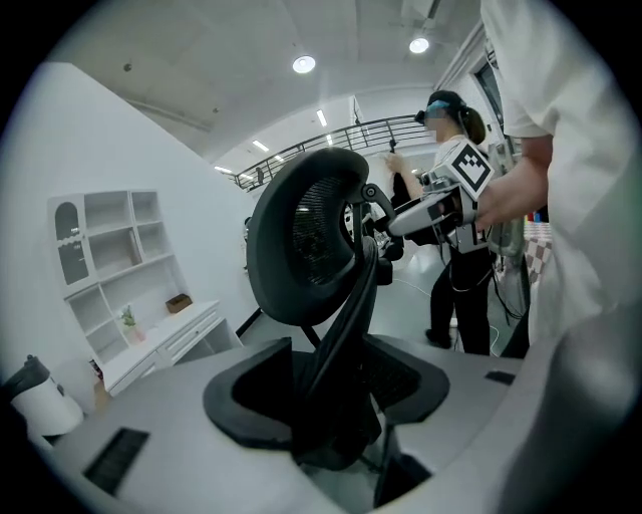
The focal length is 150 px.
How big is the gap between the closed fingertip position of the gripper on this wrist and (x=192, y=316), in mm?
1292

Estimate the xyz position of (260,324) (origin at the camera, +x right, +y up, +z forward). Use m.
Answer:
(-0.930, -1.005, 2.060)

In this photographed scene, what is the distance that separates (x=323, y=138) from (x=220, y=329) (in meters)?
5.484

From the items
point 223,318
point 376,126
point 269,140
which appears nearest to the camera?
point 223,318

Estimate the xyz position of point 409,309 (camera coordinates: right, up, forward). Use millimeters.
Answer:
(960, -576, 1490)

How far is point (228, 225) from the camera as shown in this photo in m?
2.056

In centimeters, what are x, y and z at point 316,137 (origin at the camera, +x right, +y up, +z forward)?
(-20.0, 389.2, 412.5)

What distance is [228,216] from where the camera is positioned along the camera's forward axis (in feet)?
6.880

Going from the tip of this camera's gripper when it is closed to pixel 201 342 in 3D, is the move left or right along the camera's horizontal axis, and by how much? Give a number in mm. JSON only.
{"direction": "left", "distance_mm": 1342}

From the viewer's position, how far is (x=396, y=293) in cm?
187.8

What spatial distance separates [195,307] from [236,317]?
0.898 metres

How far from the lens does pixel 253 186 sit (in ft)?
16.798

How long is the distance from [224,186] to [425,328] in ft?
10.785

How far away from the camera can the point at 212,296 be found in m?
1.495

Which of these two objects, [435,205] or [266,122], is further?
[266,122]

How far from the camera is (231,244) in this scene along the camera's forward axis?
2.052 meters

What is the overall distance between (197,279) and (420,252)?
3.809m

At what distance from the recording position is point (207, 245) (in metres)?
1.583

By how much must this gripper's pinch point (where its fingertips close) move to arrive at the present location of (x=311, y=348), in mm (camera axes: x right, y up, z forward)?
(-117, -835, 1231)

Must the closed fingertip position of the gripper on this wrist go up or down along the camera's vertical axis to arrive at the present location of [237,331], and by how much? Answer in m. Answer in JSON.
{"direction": "down", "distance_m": 0.958}

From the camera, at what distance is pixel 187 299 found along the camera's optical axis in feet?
3.695

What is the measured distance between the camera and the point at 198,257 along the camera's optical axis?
140.3cm

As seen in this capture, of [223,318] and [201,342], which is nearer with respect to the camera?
[223,318]

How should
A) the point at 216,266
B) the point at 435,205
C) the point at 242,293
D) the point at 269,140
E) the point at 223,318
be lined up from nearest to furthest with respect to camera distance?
the point at 435,205 < the point at 223,318 < the point at 216,266 < the point at 242,293 < the point at 269,140

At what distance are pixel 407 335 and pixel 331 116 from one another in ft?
25.149

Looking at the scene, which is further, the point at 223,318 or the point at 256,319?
the point at 256,319

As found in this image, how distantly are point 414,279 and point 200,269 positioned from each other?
2.796 metres
